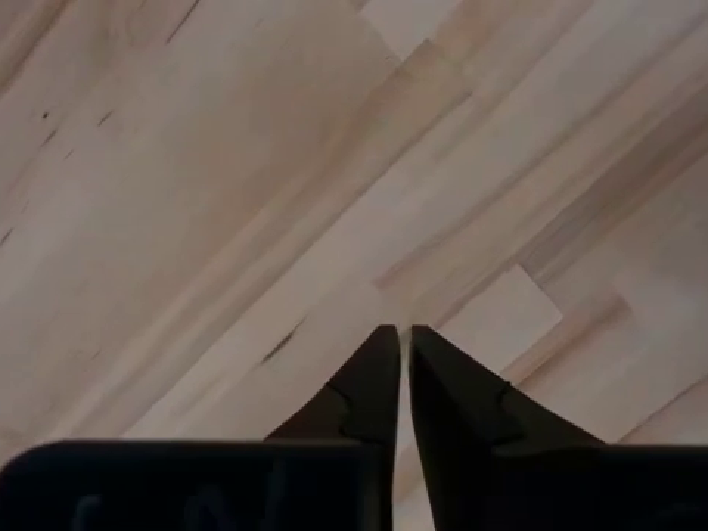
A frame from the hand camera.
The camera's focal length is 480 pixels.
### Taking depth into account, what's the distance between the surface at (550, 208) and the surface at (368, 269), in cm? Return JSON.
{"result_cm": 8.3}

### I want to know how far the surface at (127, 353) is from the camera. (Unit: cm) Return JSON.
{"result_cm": 20.7}

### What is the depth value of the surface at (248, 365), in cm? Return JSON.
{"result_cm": 21.5}

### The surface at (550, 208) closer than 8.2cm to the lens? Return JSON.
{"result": false}

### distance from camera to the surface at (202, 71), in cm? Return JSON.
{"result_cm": 16.9}

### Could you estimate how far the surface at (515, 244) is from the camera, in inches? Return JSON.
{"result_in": 8.1}

